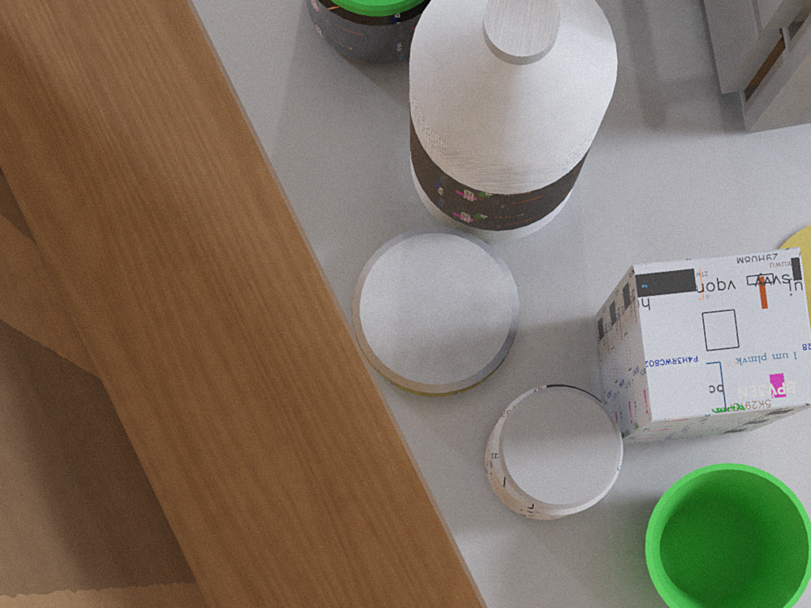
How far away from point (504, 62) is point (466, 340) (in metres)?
0.273

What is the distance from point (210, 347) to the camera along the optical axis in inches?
78.11

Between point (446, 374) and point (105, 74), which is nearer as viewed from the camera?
point (446, 374)

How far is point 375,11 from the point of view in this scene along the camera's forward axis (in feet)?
3.636

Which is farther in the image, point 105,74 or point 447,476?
point 105,74

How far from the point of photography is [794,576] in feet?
3.658

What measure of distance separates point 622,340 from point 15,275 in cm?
74.7

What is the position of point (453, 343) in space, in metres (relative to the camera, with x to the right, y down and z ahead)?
(0.024, 0.020, 1.163)

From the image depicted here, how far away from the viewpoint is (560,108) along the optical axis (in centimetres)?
95.0

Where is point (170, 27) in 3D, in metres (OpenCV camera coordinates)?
(-0.205, -0.242, 2.016)

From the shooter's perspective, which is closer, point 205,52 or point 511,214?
point 511,214

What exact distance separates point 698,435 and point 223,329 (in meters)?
0.866

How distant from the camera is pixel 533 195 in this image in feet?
3.492

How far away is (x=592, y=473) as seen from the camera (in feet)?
3.470

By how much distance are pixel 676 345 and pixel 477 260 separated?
0.196m

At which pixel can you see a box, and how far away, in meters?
(706, 345), 0.993 meters

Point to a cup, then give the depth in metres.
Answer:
(729, 541), 1.182 metres

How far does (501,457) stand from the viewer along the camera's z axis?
1.060m

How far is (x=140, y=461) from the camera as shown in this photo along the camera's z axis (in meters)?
1.973
